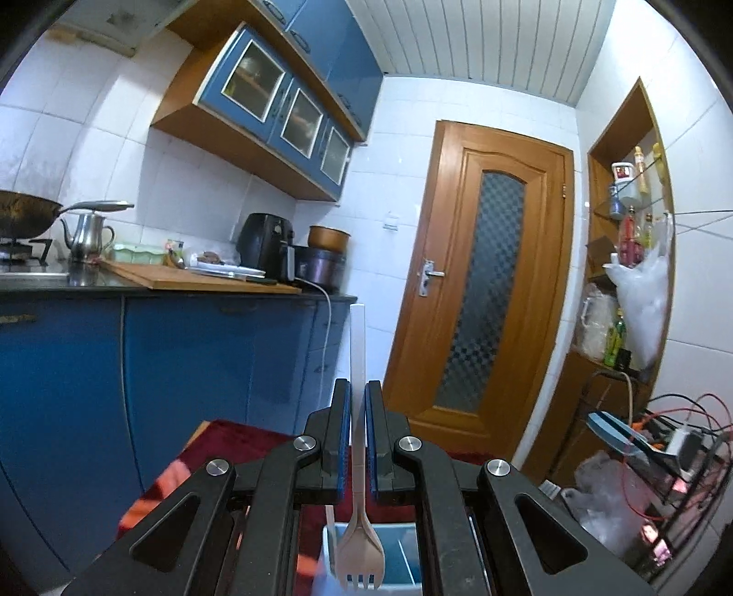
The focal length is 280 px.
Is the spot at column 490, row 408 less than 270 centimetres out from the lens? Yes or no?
yes
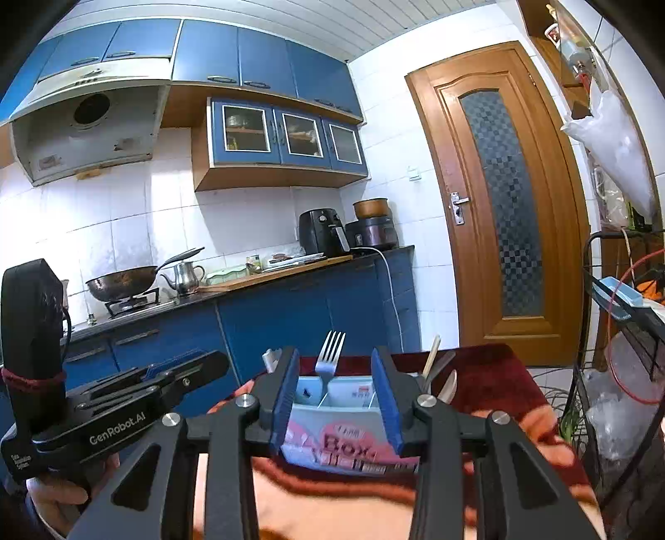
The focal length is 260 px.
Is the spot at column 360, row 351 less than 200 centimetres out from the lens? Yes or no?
yes
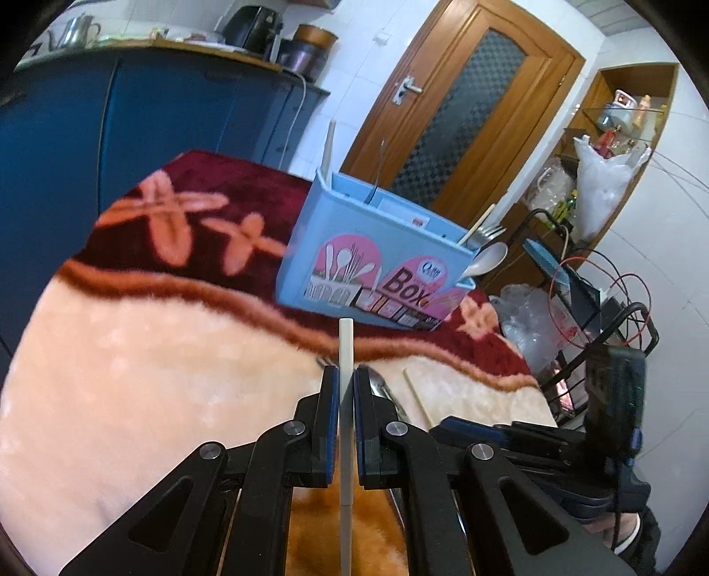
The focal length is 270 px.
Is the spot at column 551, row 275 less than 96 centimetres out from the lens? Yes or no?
yes
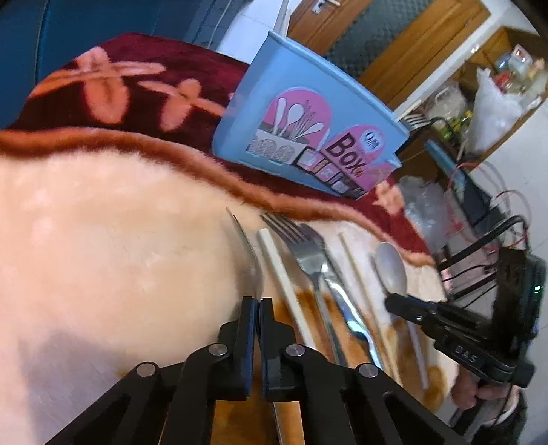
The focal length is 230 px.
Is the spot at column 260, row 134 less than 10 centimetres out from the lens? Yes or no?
no
